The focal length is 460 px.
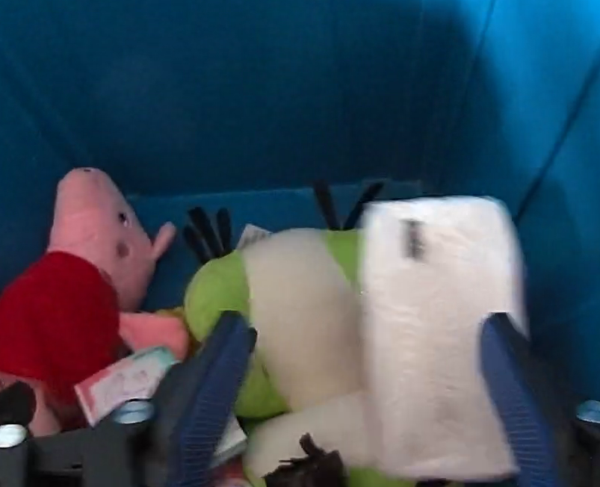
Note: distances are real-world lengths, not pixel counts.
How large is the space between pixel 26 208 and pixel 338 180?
253 mm

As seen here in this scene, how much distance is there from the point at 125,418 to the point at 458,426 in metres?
0.090

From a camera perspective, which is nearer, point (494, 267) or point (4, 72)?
point (494, 267)

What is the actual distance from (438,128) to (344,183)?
0.097 metres

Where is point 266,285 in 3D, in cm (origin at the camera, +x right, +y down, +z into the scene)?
(-1.9, 2.4, 25.8)

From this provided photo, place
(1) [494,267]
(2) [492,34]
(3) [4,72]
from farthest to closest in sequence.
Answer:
(3) [4,72], (2) [492,34], (1) [494,267]

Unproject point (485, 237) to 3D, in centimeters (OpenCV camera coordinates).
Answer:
(5.8, -0.1, 13.6)

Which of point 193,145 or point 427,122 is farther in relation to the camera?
point 193,145

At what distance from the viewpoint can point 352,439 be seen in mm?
213

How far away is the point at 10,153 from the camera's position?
0.291 meters

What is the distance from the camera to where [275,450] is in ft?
0.704

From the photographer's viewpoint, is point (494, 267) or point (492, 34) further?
point (492, 34)

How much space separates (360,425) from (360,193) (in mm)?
200

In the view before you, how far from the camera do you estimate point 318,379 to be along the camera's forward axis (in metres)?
0.242

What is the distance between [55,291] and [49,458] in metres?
0.220

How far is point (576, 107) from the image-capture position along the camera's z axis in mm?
135

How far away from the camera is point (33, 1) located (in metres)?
0.231

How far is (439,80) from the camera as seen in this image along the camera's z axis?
0.279 m

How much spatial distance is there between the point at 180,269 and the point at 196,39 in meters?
0.170

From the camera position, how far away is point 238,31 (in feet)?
0.847

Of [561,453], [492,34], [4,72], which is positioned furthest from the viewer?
[4,72]

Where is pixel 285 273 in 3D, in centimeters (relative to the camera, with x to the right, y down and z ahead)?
(-0.9, 1.7, 26.2)

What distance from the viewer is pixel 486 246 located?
0.134 m
